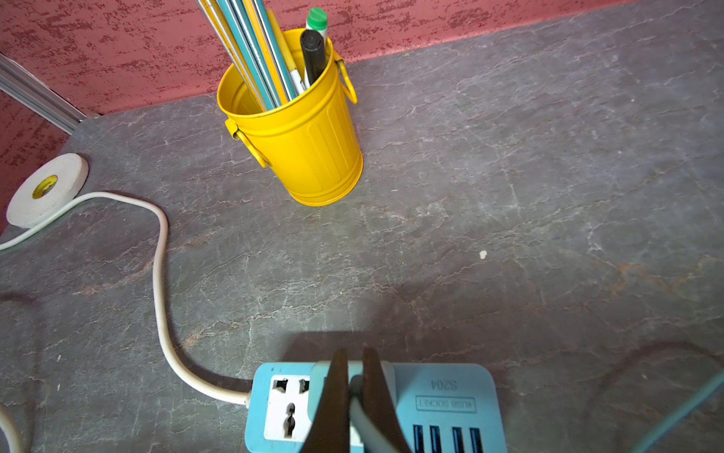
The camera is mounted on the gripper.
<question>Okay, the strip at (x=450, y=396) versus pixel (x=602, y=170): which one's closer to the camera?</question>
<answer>The strip at (x=450, y=396).</answer>
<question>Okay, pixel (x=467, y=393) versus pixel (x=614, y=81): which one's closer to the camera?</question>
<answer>Pixel (x=467, y=393).</answer>
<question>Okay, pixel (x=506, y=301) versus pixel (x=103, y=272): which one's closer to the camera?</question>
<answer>Pixel (x=506, y=301).</answer>
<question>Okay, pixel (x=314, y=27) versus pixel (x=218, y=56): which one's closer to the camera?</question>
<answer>Pixel (x=314, y=27).</answer>
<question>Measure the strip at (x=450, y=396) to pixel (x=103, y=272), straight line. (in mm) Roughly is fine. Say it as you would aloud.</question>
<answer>Three hundred eighty-six millimetres.</answer>
